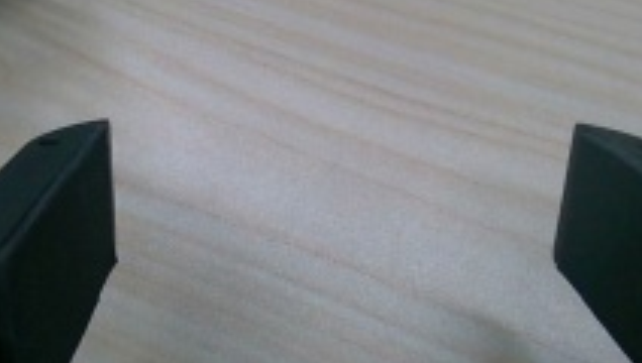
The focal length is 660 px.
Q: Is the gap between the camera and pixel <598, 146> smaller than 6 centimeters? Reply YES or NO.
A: NO
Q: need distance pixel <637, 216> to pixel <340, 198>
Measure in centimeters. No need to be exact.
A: The distance is about 6 centimeters.
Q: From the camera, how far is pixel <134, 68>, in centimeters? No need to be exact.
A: About 15 centimeters.
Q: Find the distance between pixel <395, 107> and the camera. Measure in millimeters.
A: Pixel <395, 107> sits about 148 millimeters away.
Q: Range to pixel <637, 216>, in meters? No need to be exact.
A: Its depth is about 0.08 meters.
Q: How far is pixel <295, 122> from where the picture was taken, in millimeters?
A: Somewhere near 146 millimeters.
